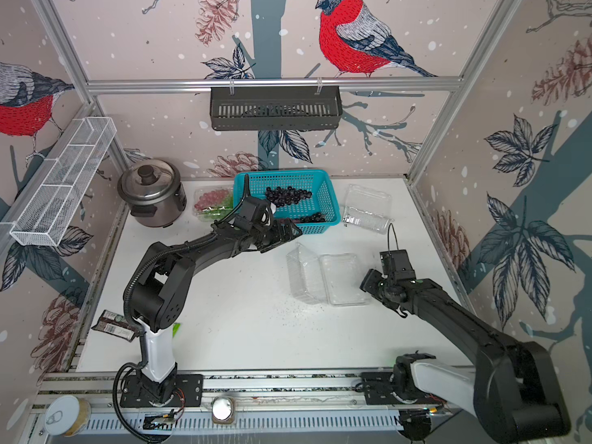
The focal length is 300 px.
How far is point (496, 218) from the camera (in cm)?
80.3
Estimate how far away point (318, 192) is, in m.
1.147
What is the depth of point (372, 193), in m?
1.185
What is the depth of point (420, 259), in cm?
99.3
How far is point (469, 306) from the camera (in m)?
0.945
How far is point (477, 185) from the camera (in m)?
0.878
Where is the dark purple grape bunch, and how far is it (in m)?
(279, 197), 1.129 m
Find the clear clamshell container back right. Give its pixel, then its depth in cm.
(368, 209), 113.4 cm
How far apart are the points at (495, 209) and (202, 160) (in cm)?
98.7
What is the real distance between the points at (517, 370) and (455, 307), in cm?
11.9
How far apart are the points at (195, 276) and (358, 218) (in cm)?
62.6
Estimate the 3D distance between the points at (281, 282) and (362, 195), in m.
0.507
